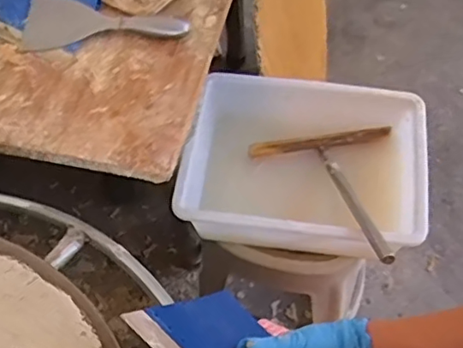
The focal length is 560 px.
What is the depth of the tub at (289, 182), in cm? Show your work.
Endpoints: (181, 153), (428, 182)
Real size: about 38.2 cm
Apparent size = sqrt((428 - 181)^2 + (182 - 153)^2) = 249 px
Distance from the camera = focal length * real size / apparent size = 560 * 38.2 / 249 = 85.9 cm
